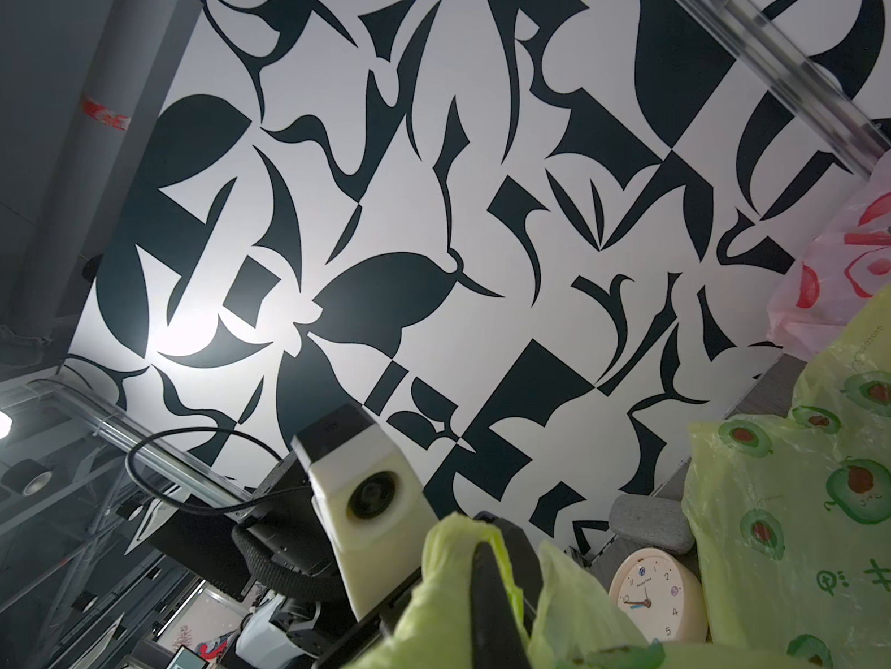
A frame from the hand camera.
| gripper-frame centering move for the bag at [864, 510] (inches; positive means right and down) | [14.0, 7.8] |
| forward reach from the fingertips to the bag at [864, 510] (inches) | 7.5 |
